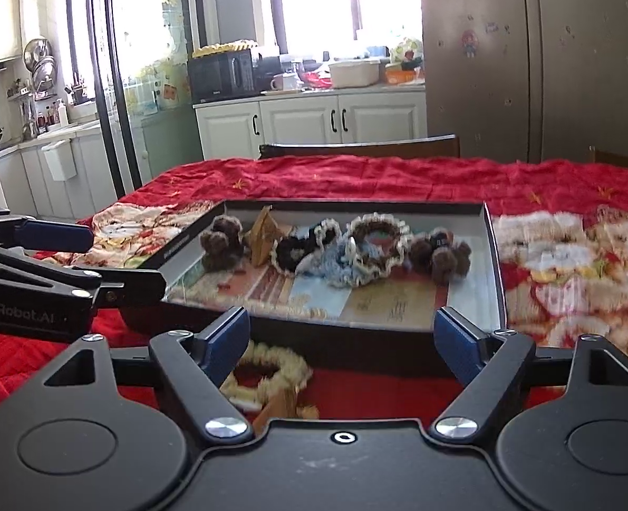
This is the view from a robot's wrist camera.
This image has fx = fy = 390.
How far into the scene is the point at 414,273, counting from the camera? approx. 1.1 feet
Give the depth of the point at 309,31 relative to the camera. approx. 7.0 feet
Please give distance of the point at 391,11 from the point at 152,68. approx. 4.7 feet
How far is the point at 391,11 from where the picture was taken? approx. 6.2 feet
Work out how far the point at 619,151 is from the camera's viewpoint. approx. 3.7 feet
